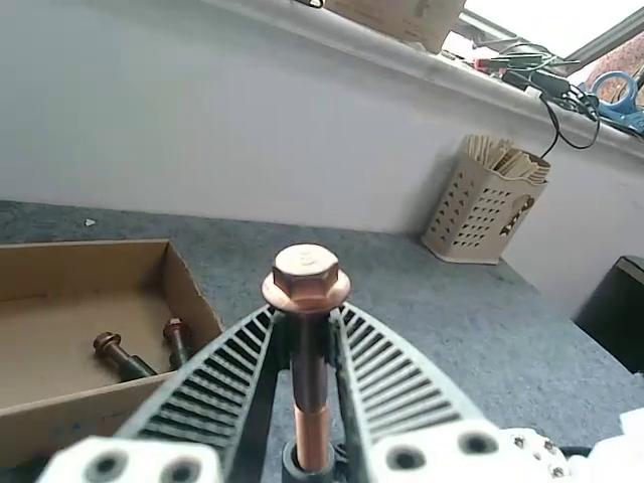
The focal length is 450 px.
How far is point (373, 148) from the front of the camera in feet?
1.997

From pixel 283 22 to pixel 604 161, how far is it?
2.153 feet

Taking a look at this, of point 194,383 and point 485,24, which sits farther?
point 485,24

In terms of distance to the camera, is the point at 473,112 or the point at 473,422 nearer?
the point at 473,422

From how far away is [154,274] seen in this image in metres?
0.416

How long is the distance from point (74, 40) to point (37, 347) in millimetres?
264

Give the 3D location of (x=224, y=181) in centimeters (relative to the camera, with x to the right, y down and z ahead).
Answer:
(-11.7, -7.2, 54.4)

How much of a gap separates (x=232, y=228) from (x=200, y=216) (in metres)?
0.041

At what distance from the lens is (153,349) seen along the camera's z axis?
0.362m

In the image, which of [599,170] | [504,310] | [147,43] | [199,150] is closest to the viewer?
[147,43]

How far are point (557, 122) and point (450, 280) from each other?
0.282m

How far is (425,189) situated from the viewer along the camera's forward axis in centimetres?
69.6

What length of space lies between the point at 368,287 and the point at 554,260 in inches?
22.19

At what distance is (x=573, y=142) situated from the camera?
0.732 metres

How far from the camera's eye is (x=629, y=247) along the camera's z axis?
1.042m

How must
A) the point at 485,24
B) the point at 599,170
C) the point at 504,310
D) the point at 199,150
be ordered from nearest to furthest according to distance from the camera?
the point at 199,150
the point at 504,310
the point at 599,170
the point at 485,24

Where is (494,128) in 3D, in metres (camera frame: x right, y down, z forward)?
(0.257, -0.170, 0.682)

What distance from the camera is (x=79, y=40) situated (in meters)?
0.402

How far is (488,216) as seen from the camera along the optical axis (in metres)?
0.694

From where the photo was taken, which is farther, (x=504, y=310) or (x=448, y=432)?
(x=504, y=310)

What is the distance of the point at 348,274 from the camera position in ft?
1.872

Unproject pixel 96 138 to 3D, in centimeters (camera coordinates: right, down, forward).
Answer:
(-22.6, -10.4, 45.6)

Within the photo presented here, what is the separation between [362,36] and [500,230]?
398 mm
